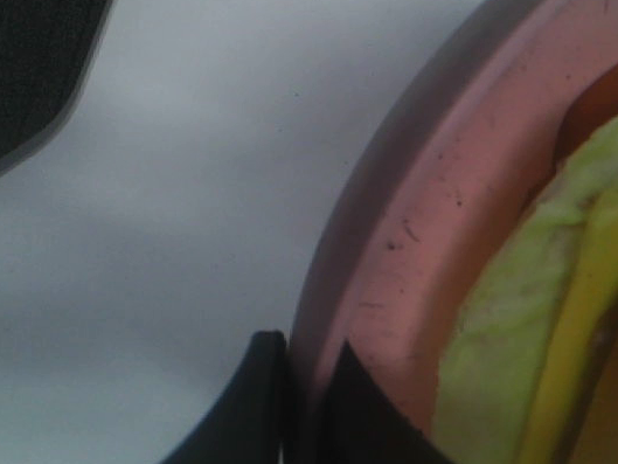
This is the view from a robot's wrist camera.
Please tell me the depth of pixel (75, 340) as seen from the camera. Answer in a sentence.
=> That's 0.233 meters.
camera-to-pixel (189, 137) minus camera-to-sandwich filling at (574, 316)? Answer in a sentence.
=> My estimate is 0.083 meters.
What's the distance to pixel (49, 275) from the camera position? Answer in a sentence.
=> It's 0.218 meters away.
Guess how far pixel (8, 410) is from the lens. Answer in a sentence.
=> I'd estimate 0.235 meters.
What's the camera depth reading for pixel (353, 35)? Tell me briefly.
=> Somewhere near 0.223 meters.
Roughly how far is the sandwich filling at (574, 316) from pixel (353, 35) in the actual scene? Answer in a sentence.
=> The distance is about 0.136 meters.
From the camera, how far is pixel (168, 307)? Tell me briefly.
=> 0.243 meters.
